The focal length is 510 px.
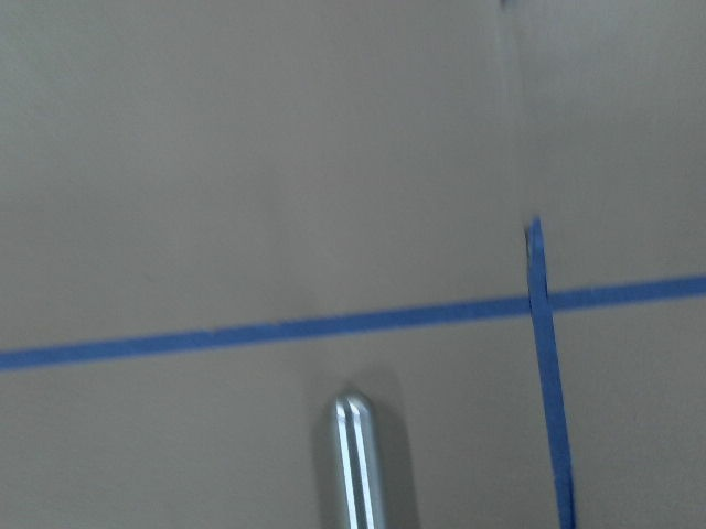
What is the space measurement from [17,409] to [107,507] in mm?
70

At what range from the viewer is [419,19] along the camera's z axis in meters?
0.261

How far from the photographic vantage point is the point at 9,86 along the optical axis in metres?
0.271

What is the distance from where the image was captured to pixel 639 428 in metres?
0.249

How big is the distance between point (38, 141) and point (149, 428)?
161 millimetres

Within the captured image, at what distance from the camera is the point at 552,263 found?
0.833ft

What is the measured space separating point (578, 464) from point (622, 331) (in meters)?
0.069

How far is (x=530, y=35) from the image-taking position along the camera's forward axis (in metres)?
0.257

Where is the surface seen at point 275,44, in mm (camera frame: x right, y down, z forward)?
(-40, -115, 264)

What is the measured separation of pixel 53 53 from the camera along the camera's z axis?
270 mm

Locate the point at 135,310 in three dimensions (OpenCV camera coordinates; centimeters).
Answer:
(-11.3, 2.2, 26.5)

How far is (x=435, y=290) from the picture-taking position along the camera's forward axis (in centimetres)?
25.7

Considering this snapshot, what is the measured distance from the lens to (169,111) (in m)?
0.266

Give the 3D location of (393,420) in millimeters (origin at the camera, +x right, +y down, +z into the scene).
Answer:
(20, 76, 255)

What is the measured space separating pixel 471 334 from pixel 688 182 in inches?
5.14

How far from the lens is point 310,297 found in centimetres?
26.0

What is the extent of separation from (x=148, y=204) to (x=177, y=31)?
0.092 meters

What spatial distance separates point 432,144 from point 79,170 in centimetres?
18.4
